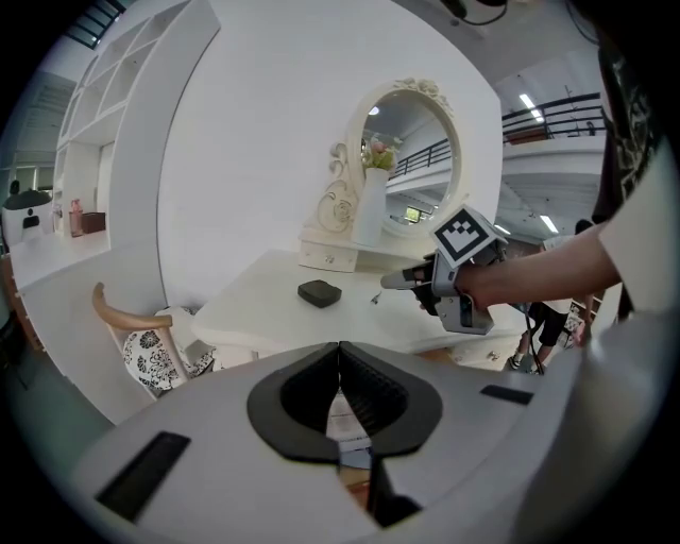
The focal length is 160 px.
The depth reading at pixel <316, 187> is 0.518 metres.
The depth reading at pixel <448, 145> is 0.535 metres.
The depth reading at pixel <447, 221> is 0.186 metres.
